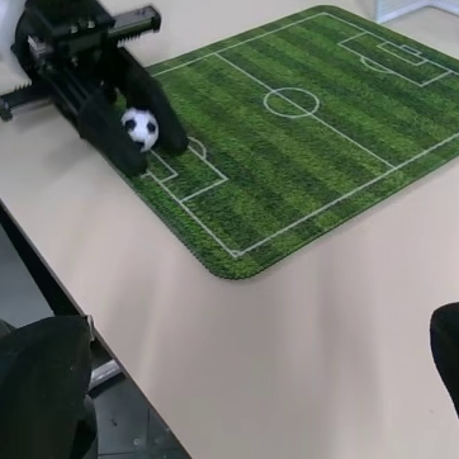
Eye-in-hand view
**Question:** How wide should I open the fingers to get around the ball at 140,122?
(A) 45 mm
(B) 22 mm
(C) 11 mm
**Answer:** (B) 22 mm

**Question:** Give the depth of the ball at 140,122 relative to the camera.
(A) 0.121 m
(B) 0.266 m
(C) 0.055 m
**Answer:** (B) 0.266 m

